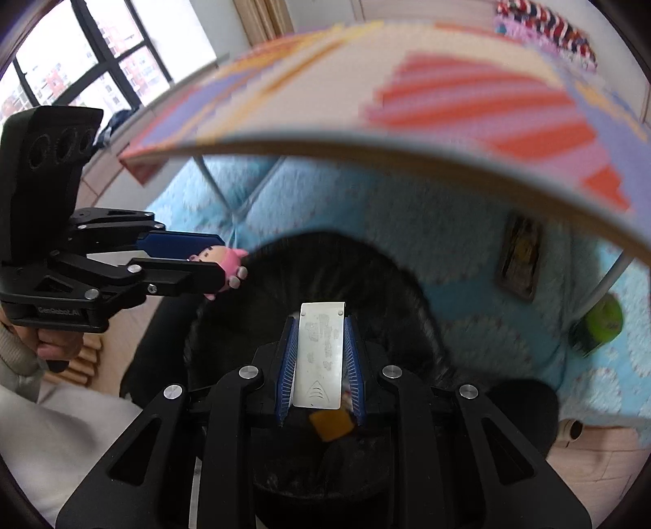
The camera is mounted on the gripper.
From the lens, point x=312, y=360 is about 11 cm away.
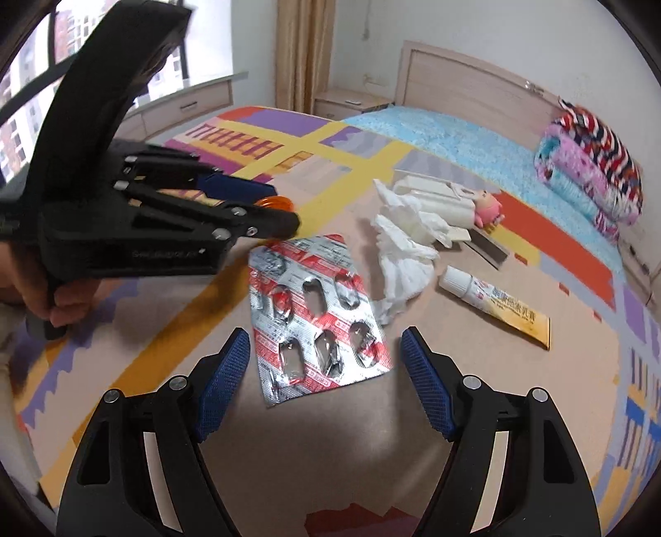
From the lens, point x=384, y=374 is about 11 cm away.
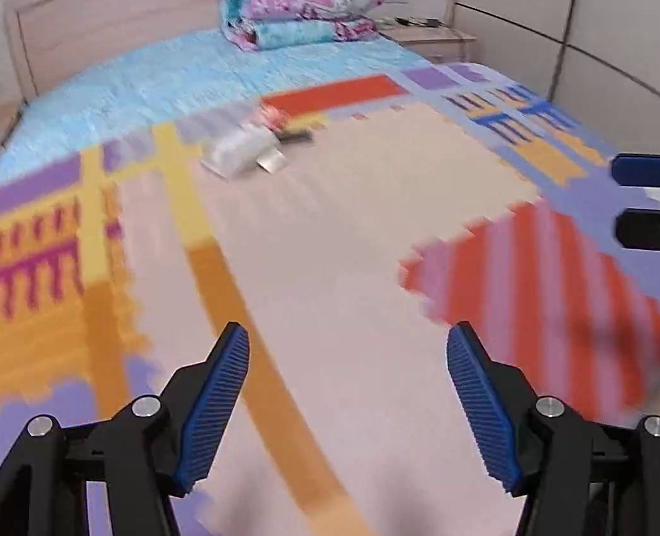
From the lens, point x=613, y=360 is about 21 cm away.
